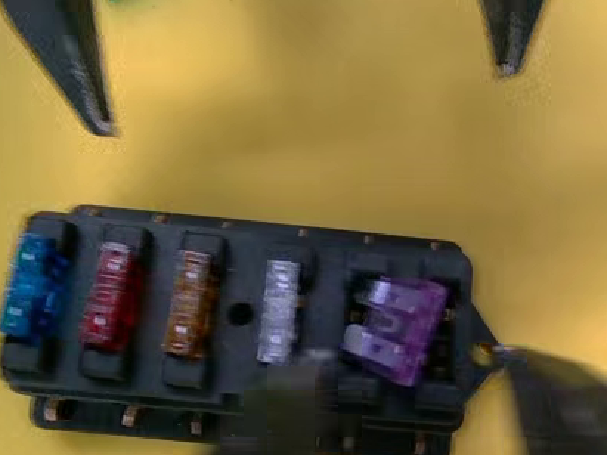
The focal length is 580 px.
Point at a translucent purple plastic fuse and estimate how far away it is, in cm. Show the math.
Pixel: (389, 344)
Endpoints: (375, 372), (408, 280)
Apparent span = √((408 - 375)² + (372 - 280)²) = 98 px
Real span ≈ 1.9 cm
Depth = focal length × real span / apparent span = 580 × 1.9 / 98 = 11.2 cm
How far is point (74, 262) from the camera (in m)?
0.113
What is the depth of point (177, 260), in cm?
11.2
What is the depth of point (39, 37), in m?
0.087
